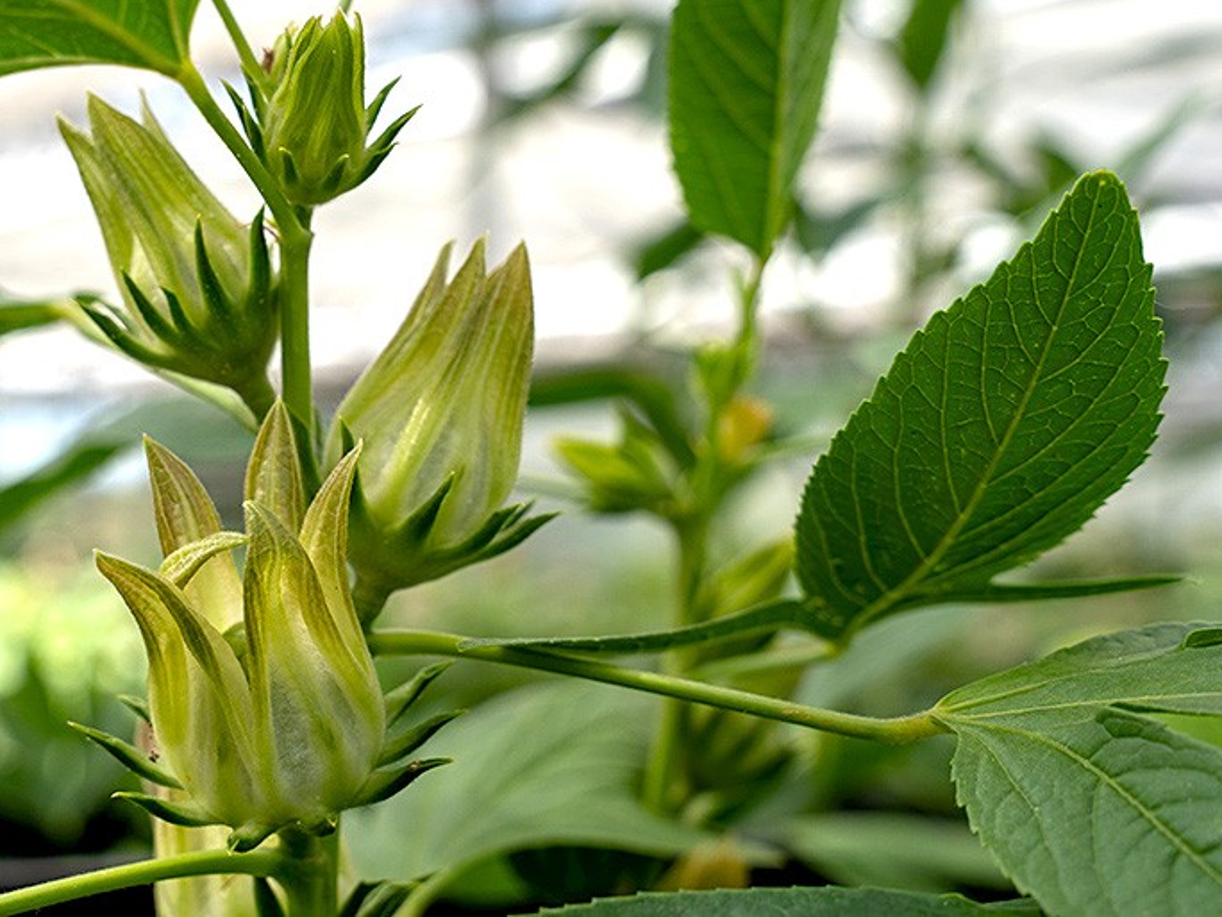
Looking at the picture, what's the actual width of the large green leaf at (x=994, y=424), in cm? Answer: 2.5 centimetres
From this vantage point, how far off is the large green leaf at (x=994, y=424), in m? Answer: 0.229 metres
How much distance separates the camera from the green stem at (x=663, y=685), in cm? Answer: 23.8 centimetres
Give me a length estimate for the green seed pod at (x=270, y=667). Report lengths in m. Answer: 0.043 metres
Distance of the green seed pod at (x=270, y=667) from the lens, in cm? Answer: 23.0 centimetres
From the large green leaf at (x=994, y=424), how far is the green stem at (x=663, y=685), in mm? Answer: 43 millimetres
